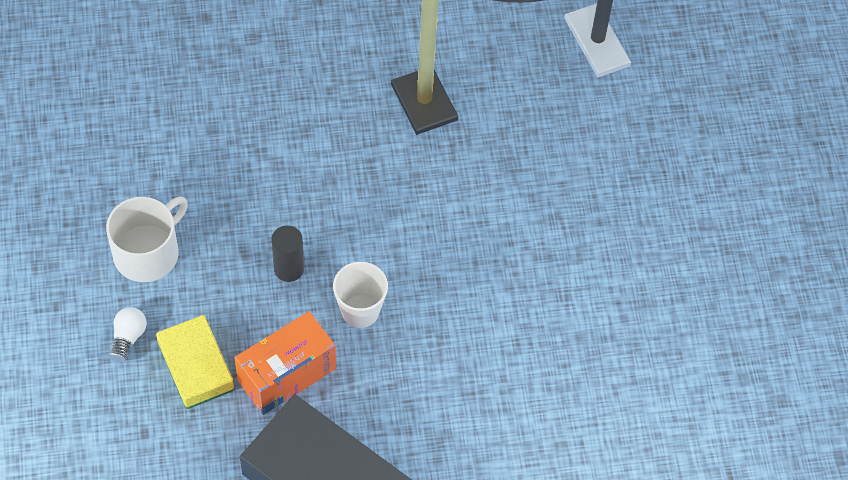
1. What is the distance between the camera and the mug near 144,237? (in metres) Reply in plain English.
Roughly 2.61 meters.
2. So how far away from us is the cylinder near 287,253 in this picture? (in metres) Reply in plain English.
It's roughly 2.51 meters from the lens.
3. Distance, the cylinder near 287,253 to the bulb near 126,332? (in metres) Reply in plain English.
It's about 0.24 meters.
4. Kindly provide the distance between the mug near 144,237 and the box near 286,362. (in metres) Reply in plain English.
0.31 meters
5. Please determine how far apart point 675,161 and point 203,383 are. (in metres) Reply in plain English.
Roughly 0.75 meters.
